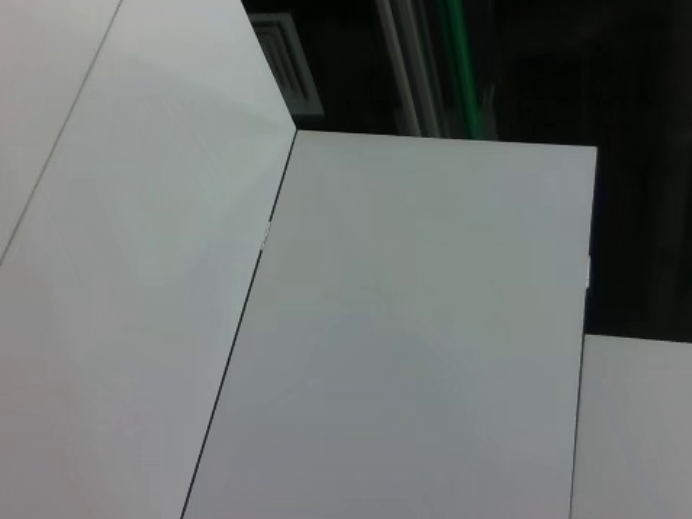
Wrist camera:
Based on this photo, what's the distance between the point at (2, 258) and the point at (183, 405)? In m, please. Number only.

0.323

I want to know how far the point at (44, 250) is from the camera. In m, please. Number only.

0.691

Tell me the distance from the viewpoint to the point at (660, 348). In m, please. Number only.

1.616

